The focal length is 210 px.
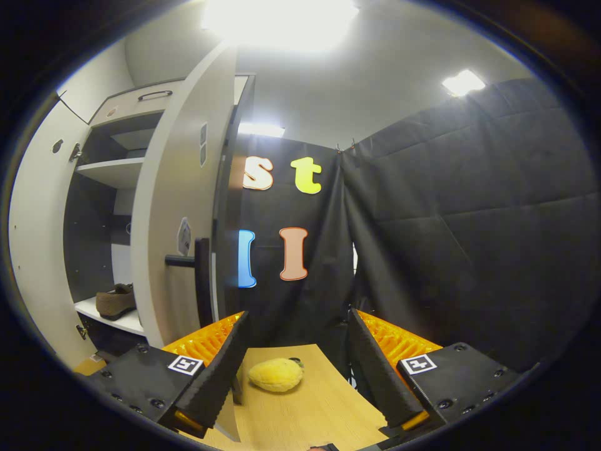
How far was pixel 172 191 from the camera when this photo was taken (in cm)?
15.2

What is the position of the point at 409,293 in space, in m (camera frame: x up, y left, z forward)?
(-0.324, -0.464, 0.715)

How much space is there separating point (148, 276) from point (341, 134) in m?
1.645

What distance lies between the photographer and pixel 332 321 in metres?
1.071

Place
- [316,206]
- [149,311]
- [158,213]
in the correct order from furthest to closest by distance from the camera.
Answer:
[316,206] > [158,213] > [149,311]

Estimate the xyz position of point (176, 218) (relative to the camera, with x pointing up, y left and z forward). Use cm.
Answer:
(0.8, 12.1, 17.0)

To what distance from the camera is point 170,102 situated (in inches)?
4.56

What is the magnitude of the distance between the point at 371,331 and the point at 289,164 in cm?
122.2

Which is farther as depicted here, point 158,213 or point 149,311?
point 158,213

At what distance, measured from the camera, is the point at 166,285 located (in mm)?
135

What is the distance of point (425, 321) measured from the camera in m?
0.604

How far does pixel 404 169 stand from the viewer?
86.3cm

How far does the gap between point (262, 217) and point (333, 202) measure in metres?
0.460

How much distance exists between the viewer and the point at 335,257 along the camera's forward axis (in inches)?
45.46

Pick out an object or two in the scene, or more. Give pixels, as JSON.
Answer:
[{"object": "wooden floor", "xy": [306, 413]}]

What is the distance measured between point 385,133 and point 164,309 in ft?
4.306

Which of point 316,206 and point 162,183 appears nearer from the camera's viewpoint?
point 162,183

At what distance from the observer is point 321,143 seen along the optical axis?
4.677 feet
